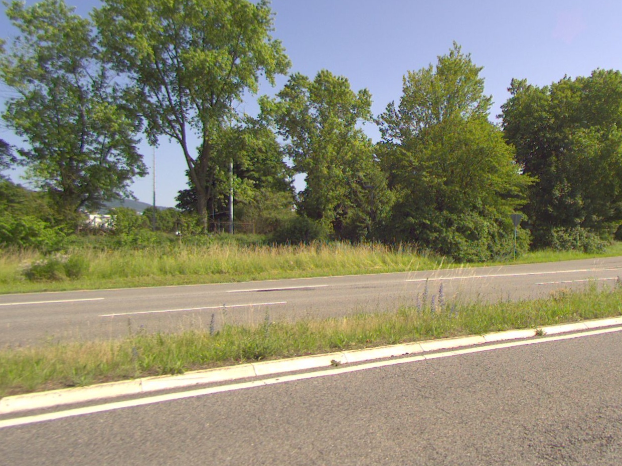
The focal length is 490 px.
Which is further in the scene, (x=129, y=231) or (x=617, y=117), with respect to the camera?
(x=617, y=117)

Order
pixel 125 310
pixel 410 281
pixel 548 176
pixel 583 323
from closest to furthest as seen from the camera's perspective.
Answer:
pixel 583 323, pixel 125 310, pixel 410 281, pixel 548 176

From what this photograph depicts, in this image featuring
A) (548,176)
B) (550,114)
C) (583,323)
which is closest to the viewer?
(583,323)

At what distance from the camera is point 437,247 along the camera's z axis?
27.0 m

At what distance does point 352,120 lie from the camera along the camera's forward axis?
3903 cm

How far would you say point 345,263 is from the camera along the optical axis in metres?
22.4

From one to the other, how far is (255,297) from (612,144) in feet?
118

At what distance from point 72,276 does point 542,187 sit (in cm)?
4054

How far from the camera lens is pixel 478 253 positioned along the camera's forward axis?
27154 millimetres

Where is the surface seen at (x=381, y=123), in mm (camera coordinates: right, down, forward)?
(4397, -6532, 30002)

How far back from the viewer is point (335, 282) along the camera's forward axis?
15.1 meters

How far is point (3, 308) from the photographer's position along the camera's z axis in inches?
425

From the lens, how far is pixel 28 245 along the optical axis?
1047 inches

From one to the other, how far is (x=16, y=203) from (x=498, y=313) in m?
27.4

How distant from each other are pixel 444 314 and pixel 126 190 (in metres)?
31.9

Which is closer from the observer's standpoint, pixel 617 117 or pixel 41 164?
pixel 41 164

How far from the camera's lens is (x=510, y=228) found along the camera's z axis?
29.7 meters

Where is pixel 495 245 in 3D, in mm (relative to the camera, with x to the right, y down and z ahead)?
(10703, 730, 27565)

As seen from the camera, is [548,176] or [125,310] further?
[548,176]

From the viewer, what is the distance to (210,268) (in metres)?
19.6

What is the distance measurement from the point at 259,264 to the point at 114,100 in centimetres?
1654

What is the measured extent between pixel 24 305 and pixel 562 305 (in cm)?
1073

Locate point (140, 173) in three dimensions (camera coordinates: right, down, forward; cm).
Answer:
(-1129, -388, 3472)
